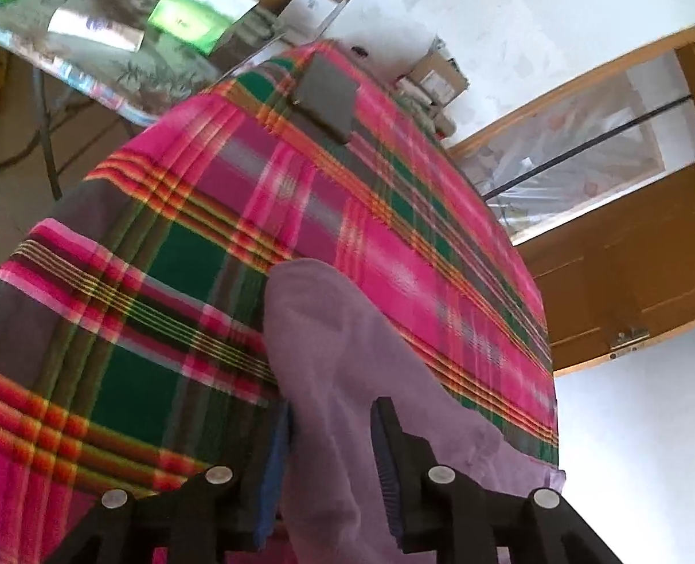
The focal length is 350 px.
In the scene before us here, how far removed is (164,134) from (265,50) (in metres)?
0.56

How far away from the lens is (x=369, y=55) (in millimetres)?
1311

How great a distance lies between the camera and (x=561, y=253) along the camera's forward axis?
5.720 ft

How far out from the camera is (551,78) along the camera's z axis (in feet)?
3.74

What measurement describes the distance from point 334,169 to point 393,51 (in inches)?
52.43

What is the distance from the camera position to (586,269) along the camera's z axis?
1.49 m

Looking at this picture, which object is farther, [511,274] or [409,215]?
[511,274]

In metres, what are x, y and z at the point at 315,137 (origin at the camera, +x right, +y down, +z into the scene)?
(-0.029, -0.141, 0.320)

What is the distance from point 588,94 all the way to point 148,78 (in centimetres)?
195.1

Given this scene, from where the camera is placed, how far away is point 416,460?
8.7 centimetres

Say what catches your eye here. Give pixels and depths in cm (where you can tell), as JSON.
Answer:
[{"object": "bedspread", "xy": [136, 314], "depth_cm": 14.4}, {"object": "folding table", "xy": [67, 62]}, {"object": "dark phone", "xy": [325, 97], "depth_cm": 35.3}, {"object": "sweater", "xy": [331, 349]}, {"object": "wooden door", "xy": [652, 269]}]

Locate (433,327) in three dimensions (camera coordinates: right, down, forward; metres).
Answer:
(0.085, 0.044, 0.335)

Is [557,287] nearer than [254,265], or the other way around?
[254,265]

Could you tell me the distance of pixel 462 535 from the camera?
0.188ft

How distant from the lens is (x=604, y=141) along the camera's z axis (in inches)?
58.32

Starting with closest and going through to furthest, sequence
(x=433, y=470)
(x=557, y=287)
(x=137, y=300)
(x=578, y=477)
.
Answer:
(x=433, y=470) → (x=137, y=300) → (x=578, y=477) → (x=557, y=287)

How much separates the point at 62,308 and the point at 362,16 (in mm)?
1595

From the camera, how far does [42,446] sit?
0.292 feet
